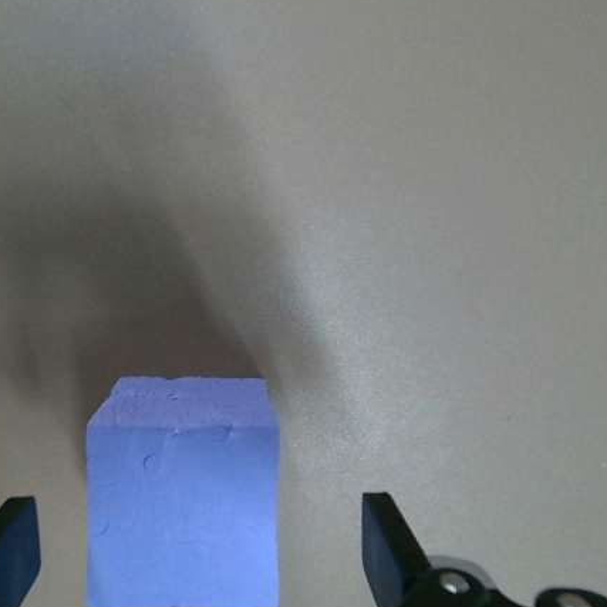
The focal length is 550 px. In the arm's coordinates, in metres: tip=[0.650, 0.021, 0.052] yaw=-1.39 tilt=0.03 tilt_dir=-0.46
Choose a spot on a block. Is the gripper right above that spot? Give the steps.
Block: pixel (182, 451)
Going straight down, the gripper lands at: (201, 499)
Gap right in the picture ≈ -0.005 m
Gap up in the picture ≈ 0.015 m
Picture right, in the arm's axes = (cos(yaw), sin(yaw)) = (cos(-1.39), sin(-1.39)) = (0.180, -0.984)
Picture up, in the arm's axes = (-sin(yaw), cos(yaw)) = (0.984, 0.180)
Move = gap right × picture right + gap up × picture up = -0.005 × (0.180, -0.984) + 0.015 × (0.984, 0.180) = (0.014, 0.008) m
Target = tip + move = (0.650, 0.021) + (0.014, 0.008) = (0.664, 0.029) m
Length of the move = √(0.014² + 0.008²) = 0.016 m
Lined up (within 0.02 m)? 0.016 < 0.02, so yes
